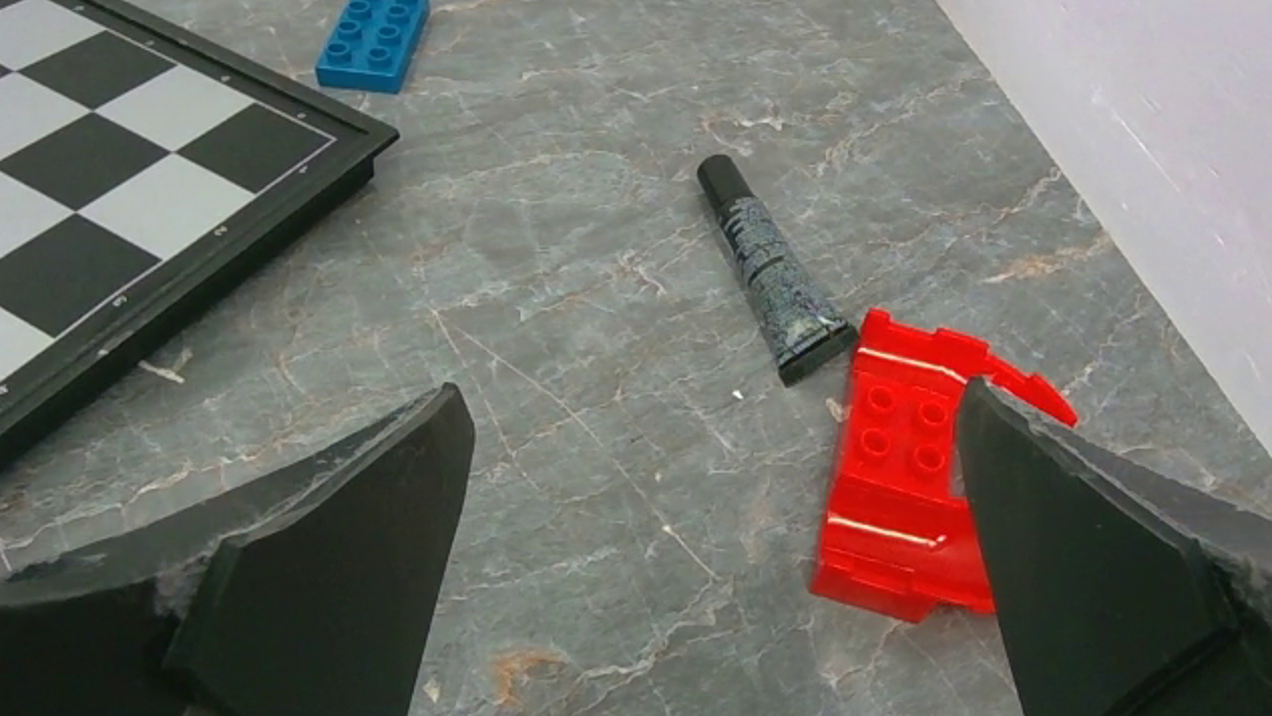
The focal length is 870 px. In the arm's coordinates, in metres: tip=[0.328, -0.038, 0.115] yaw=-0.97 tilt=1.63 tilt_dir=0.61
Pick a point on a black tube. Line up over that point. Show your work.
Black tube: pixel (804, 328)
Going straight down, the gripper lands at: (652, 642)
Offset right in the image ≈ 0.043 m
Offset up in the image ≈ 0.099 m
Image right, in the arm's axes = (cos(yaw), sin(yaw)) = (cos(-0.97), sin(-0.97)) = (0.565, -0.825)
Image up, in the arm's axes = (-sin(yaw), cos(yaw)) = (0.825, 0.565)
Move = offset right · image right + offset up · image up = 0.043 · (0.565, -0.825) + 0.099 · (0.825, 0.565) = (0.106, 0.020) m
Goal = tip + move = (0.328, -0.038) + (0.106, 0.020) = (0.434, -0.018) m
Length of the move = √(0.106² + 0.020²) = 0.108 m
Lined up already (within 0.02 m)? 0.108 ≥ 0.02, so no
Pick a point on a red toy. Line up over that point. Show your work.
Red toy: pixel (899, 544)
Going straight down, the gripper lands at: (652, 642)
Offset right in the image ≈ 0.066 m
Offset up in the image ≈ 0.027 m
Image right, in the arm's axes = (cos(yaw), sin(yaw)) = (cos(-0.97), sin(-0.97)) = (0.565, -0.825)
Image up, in the arm's axes = (-sin(yaw), cos(yaw)) = (0.825, 0.565)
Move = offset right · image right + offset up · image up = 0.066 · (0.565, -0.825) + 0.027 · (0.825, 0.565) = (0.060, -0.039) m
Goal = tip + move = (0.328, -0.038) + (0.060, -0.039) = (0.388, -0.077) m
Length of the move = √(0.060² + (-0.039)²) = 0.072 m
Lined up already (within 0.02 m)? 0.072 ≥ 0.02, so no
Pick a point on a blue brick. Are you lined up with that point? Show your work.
Blue brick: pixel (378, 31)
Going straight down, the gripper lands at: (652, 642)
Offset right in the image ≈ -0.128 m
Offset up in the image ≈ 0.237 m
Image right, in the arm's axes = (cos(yaw), sin(yaw)) = (cos(-0.97), sin(-0.97)) = (0.565, -0.825)
Image up, in the arm's axes = (-sin(yaw), cos(yaw)) = (0.825, 0.565)
Move = offset right · image right + offset up · image up = -0.128 · (0.565, -0.825) + 0.237 · (0.825, 0.565) = (0.123, 0.240) m
Goal = tip + move = (0.328, -0.038) + (0.123, 0.240) = (0.451, 0.202) m
Length of the move = √(0.123² + 0.240²) = 0.270 m
Lined up (within 0.02 m)? 0.270 ≥ 0.02, so no
